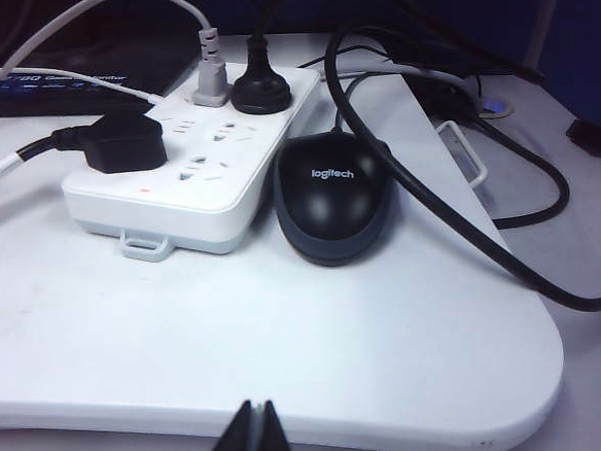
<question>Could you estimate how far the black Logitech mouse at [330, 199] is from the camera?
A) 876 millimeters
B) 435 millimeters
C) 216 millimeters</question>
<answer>C</answer>
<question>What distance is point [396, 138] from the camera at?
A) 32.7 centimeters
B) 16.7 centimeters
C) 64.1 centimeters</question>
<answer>A</answer>
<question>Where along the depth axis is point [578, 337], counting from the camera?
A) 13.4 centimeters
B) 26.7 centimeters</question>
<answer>B</answer>
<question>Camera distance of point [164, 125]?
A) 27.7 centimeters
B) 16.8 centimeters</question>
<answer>A</answer>
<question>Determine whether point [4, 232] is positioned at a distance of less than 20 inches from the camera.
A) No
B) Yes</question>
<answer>B</answer>
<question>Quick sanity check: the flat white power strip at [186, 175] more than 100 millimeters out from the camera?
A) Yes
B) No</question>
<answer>A</answer>
